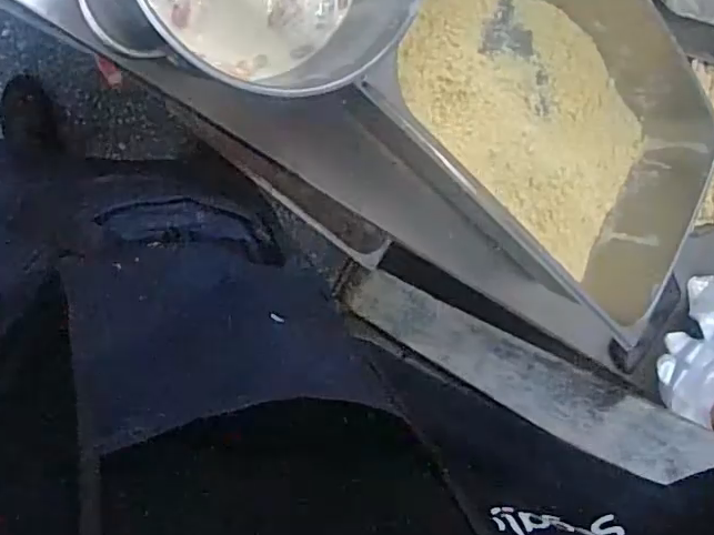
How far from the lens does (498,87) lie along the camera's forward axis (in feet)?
2.432

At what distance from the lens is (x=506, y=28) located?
74.1 cm

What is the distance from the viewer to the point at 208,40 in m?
0.516

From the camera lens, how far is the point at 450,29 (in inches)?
27.40

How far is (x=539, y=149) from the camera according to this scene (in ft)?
2.624

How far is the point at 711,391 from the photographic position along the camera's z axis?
1.038 meters

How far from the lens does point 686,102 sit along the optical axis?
0.777m

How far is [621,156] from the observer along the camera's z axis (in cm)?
87.0

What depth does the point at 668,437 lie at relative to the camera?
2.943 feet
